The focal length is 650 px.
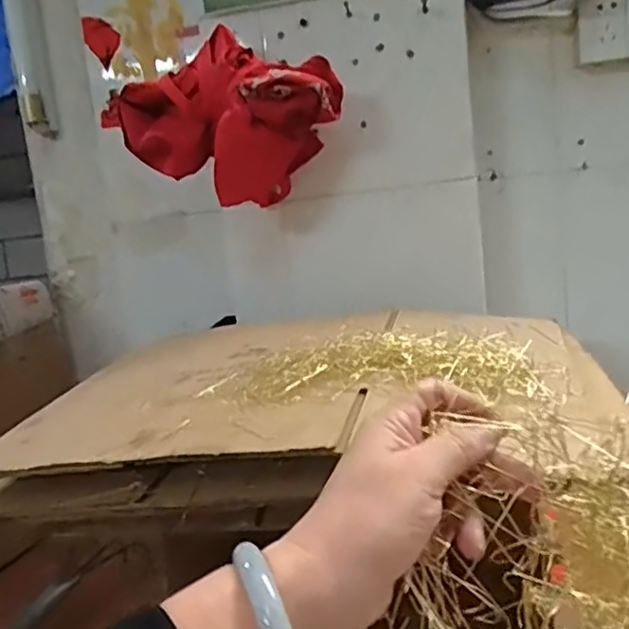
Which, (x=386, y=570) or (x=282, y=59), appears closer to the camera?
(x=386, y=570)

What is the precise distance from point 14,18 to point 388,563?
1.07m

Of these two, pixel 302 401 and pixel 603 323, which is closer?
pixel 302 401

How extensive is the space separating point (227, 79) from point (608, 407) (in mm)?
540

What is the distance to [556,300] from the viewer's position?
3.091 ft

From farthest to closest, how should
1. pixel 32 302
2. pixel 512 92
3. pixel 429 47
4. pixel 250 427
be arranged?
pixel 32 302
pixel 512 92
pixel 429 47
pixel 250 427

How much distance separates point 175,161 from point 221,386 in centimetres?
36.6

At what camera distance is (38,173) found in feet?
3.62

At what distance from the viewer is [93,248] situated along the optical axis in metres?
1.11

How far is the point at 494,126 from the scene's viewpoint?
3.086 ft

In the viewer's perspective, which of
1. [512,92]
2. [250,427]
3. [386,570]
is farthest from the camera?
[512,92]

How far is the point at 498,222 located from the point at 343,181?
0.825 feet

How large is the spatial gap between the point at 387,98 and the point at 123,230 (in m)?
0.52

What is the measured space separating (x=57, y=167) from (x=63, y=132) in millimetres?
59

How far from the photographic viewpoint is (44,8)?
1047 mm

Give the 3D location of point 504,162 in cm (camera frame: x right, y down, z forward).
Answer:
(27.5, -22.0, 94.4)

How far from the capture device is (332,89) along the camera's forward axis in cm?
73.7

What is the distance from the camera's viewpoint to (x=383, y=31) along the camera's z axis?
823 mm

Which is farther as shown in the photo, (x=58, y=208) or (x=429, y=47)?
(x=58, y=208)

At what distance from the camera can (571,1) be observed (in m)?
0.87

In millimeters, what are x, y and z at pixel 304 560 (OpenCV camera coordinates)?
(-4, 98, 260)

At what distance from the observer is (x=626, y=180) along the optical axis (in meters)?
0.92

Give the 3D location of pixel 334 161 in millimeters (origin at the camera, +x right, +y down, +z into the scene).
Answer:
(27, -199, 850)
